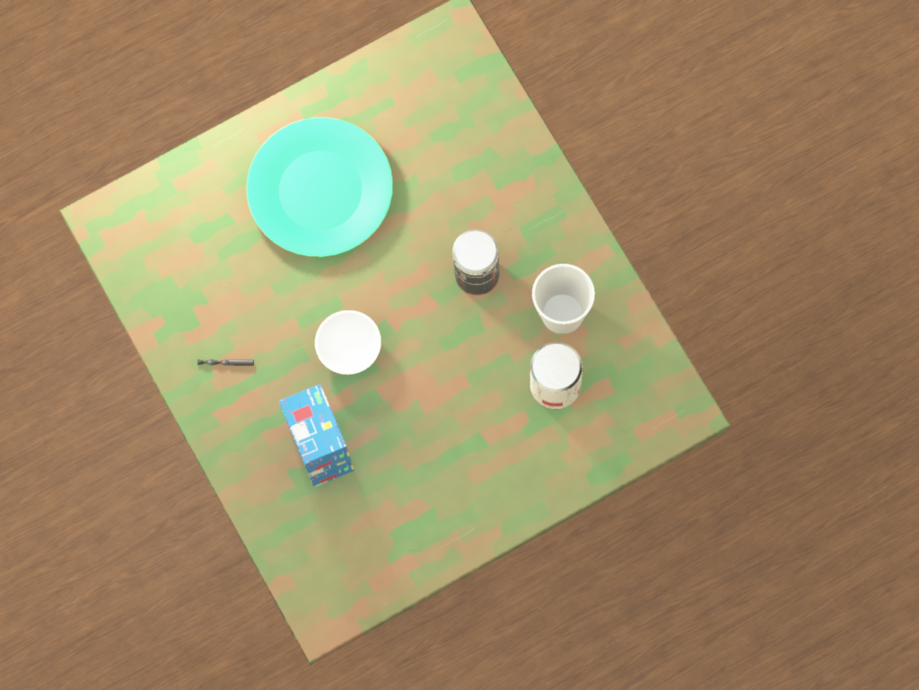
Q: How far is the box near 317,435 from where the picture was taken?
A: around 3.64 m
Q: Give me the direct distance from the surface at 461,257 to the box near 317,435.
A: around 0.34 m
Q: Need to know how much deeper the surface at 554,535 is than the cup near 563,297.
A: around 0.84 m
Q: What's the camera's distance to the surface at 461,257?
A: around 3.74 m
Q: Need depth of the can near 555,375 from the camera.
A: around 3.71 m
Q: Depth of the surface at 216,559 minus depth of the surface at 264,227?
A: around 0.82 m
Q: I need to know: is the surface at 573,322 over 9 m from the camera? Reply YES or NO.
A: NO
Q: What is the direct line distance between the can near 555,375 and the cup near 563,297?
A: around 0.18 m
